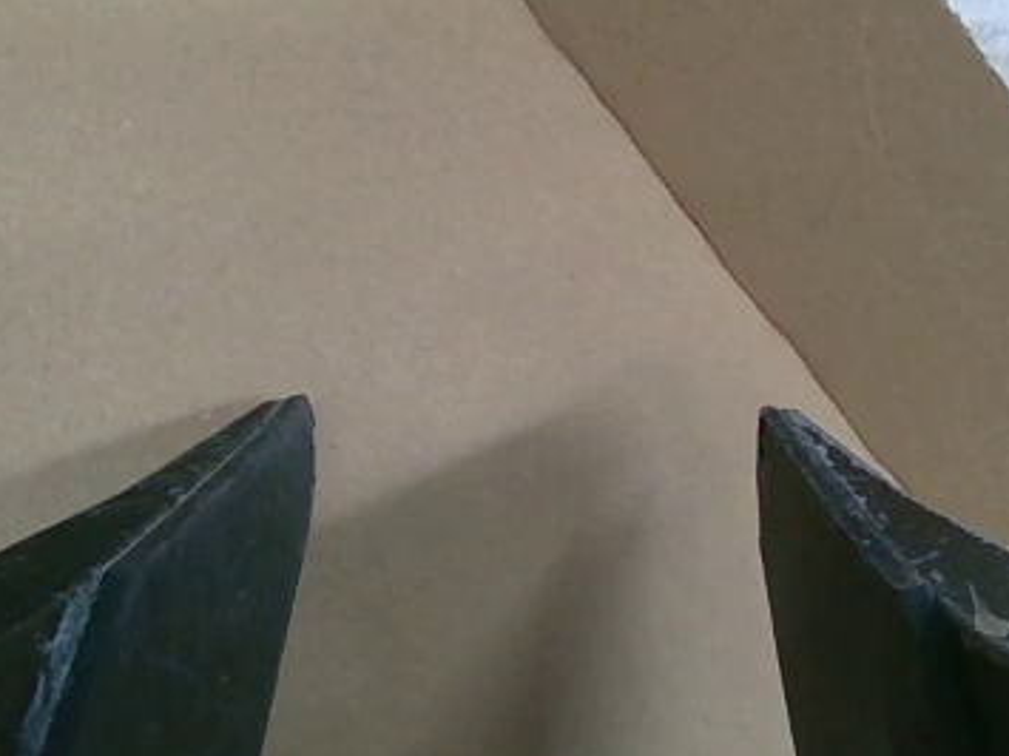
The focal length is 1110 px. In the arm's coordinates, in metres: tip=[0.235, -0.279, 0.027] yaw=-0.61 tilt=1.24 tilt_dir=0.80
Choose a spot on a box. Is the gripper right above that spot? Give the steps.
Box: at (166, 52)
Going straight down, the gripper lands at: (480, 461)
Error right in the image: about -0.052 m
Error up in the image: about 0.055 m
Image right, in the arm's axes = (cos(yaw), sin(yaw)) = (cos(-0.61), sin(-0.61)) = (0.820, -0.573)
Image up, in the arm's axes = (-sin(yaw), cos(yaw)) = (0.573, 0.820)
Move = error right * image right + error up * image up = -0.052 * (0.820, -0.573) + 0.055 * (0.573, 0.820) = (-0.011, 0.075) m
New position = tip + move = (0.235, -0.279) + (-0.011, 0.075) = (0.224, -0.204) m
Distance to move = sqrt((-0.011)^2 + 0.075^2) = 0.076 m
Lined up (within 0.02 m)? 0.076 >= 0.02, so no
